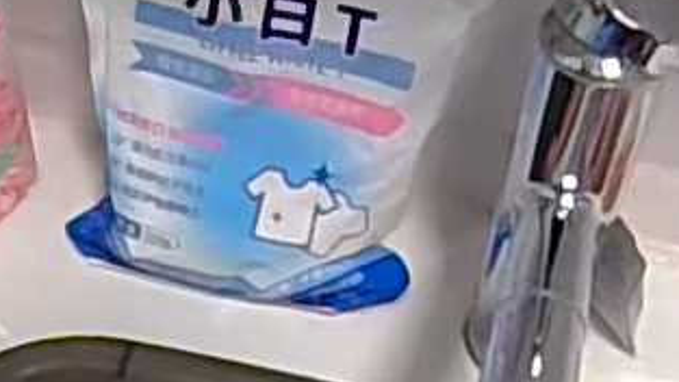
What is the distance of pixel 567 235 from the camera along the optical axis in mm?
438

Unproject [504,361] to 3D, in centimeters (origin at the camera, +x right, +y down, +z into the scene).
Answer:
(5.1, 5.3, 38.9)

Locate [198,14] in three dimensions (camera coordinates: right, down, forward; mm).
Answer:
(-57, -71, 500)

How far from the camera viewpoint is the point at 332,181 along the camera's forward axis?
1.697 feet

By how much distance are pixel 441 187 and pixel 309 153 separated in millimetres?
108

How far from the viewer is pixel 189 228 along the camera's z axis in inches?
21.02

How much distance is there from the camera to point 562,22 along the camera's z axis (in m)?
0.412

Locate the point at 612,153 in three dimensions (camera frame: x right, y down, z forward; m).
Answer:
(0.097, -0.014, 0.447)

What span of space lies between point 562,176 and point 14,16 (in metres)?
0.275

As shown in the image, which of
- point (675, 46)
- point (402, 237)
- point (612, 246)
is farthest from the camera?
point (402, 237)

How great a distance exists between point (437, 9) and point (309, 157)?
0.081 metres

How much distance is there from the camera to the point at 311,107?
513 mm

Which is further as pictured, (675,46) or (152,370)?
(152,370)

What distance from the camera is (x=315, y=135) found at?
513 millimetres

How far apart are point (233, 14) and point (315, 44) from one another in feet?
0.117

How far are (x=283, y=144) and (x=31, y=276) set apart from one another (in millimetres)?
190

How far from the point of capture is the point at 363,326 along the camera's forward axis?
551 mm

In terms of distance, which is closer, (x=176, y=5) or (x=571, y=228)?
(x=571, y=228)

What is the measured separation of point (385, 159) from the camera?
516 mm

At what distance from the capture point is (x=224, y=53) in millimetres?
509

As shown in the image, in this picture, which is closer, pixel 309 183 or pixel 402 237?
pixel 309 183

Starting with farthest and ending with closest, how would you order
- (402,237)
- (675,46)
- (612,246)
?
(402,237)
(612,246)
(675,46)
